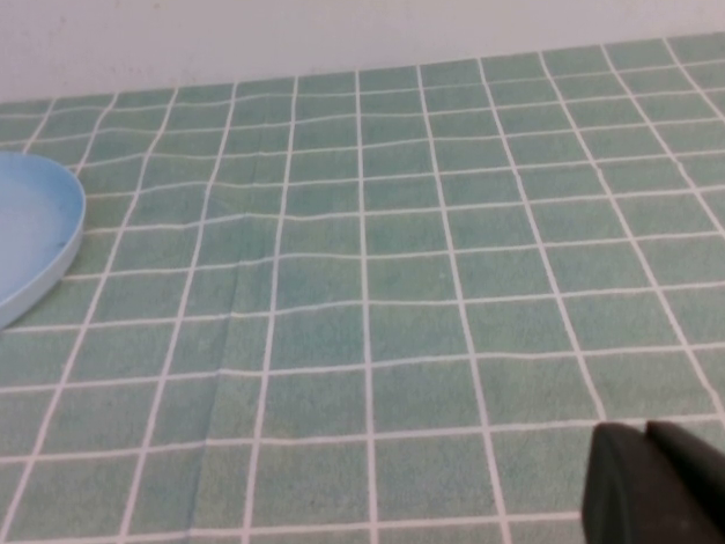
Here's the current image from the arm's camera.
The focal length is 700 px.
range to pixel x=96, y=343: 362 millimeters.
depth of pixel x=93, y=288: 392 millimeters.
pixel x=140, y=234 distance from viewpoint: 427 millimeters.
closer to camera (pixel x=201, y=226 vs pixel x=26, y=455): Pixel x=26, y=455.
